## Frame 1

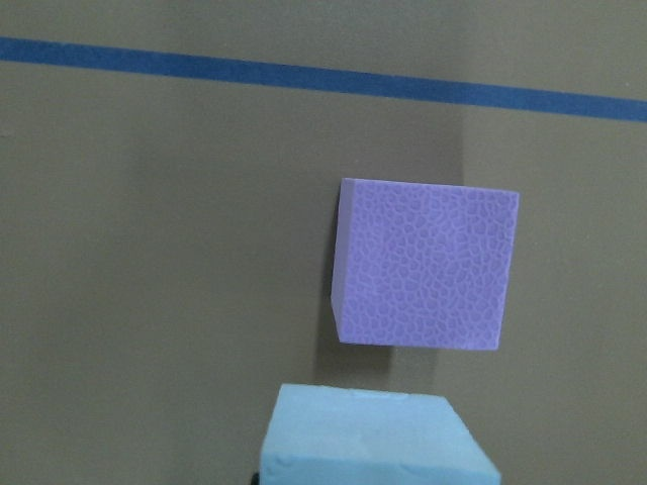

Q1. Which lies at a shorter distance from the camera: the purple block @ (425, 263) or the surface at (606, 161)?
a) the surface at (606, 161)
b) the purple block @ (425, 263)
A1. b

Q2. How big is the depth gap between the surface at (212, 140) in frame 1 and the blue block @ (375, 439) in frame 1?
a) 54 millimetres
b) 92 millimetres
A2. b

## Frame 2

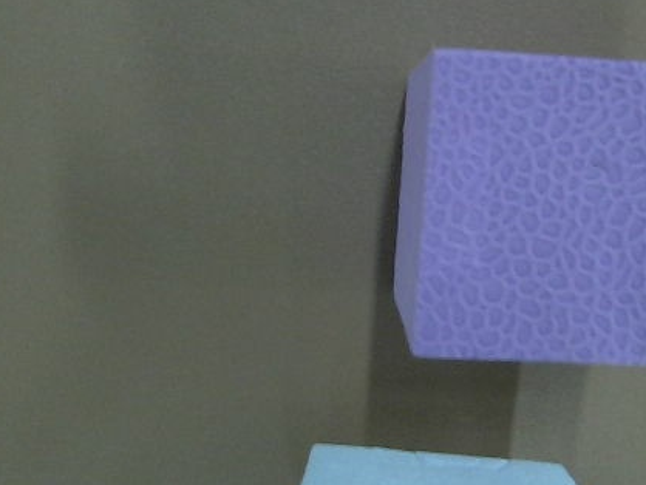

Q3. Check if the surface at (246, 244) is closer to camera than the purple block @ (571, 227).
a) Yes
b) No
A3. b

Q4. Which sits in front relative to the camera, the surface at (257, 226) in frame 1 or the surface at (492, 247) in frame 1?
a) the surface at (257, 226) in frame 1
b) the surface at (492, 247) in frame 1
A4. b

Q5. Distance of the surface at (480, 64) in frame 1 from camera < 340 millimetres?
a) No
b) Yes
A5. b

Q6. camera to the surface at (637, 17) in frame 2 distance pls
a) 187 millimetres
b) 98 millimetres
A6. a

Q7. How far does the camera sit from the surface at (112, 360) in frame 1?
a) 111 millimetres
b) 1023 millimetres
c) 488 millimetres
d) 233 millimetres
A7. d

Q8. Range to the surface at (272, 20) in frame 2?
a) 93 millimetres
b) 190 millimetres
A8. b

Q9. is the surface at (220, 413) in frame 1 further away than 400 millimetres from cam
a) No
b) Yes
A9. a

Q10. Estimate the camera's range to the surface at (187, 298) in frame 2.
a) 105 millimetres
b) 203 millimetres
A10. b

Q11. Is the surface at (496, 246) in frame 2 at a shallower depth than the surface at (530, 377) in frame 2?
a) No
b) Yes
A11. b

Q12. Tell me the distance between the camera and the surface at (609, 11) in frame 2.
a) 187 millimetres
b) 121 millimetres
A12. a

